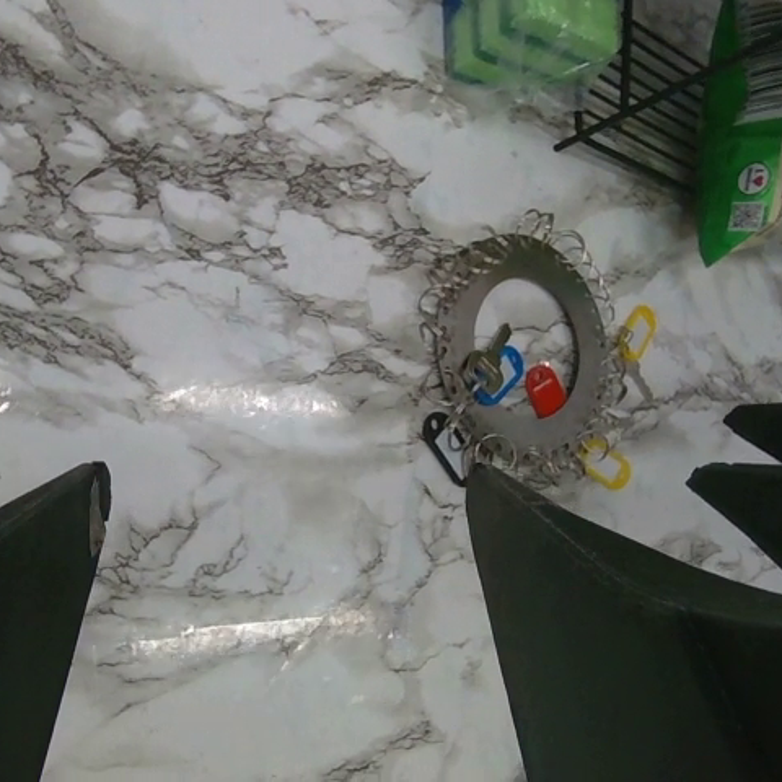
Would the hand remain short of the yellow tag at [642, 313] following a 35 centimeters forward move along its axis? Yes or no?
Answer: No
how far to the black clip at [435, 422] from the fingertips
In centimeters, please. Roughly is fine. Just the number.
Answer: 22
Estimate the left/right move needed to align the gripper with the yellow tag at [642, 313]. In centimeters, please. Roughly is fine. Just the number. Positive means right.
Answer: 24
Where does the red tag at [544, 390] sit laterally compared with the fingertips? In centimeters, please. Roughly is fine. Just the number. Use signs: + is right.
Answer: 15
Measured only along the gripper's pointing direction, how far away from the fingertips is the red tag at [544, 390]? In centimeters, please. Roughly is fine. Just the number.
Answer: 17
